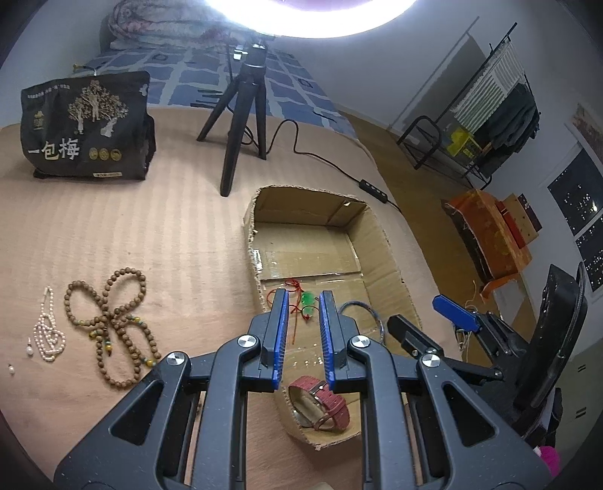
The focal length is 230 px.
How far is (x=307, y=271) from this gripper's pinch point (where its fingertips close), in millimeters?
151

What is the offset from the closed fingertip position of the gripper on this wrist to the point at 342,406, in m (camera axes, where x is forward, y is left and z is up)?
(0.020, -0.033, -0.102)

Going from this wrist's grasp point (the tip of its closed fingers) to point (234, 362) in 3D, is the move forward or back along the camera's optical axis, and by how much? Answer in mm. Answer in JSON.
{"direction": "back", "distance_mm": 67}

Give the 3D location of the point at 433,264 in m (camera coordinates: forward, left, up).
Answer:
(1.036, -0.662, -0.136)

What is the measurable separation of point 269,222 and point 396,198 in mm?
1113

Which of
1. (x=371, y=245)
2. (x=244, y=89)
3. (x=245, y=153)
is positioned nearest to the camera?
(x=244, y=89)

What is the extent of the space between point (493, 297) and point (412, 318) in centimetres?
154.9

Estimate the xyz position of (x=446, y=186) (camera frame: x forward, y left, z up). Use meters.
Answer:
(1.804, -1.327, 0.473)

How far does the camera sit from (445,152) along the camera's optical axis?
165.3 cm

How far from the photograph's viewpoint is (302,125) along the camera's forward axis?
0.509m

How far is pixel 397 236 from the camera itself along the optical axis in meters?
0.421

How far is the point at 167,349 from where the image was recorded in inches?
6.80

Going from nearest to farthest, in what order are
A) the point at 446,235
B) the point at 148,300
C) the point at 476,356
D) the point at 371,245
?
1. the point at 148,300
2. the point at 371,245
3. the point at 476,356
4. the point at 446,235

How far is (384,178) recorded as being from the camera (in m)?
1.297

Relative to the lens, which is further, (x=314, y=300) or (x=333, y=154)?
(x=333, y=154)

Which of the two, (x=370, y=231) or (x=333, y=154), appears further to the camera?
(x=333, y=154)

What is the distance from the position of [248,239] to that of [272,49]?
1401mm

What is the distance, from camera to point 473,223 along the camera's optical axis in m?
1.280

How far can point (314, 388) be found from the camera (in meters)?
0.161

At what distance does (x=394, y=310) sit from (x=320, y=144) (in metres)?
0.381

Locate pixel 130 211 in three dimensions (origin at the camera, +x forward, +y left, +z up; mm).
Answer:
(226, 210, 32)

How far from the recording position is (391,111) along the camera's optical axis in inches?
68.24

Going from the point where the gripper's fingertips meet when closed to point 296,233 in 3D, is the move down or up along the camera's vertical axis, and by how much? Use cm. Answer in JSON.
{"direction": "up", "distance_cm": 4.0}

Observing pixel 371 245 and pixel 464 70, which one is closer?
pixel 371 245

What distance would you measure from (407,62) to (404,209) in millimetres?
1253

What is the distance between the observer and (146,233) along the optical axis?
0.223 meters

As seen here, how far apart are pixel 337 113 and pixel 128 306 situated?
2.539 feet
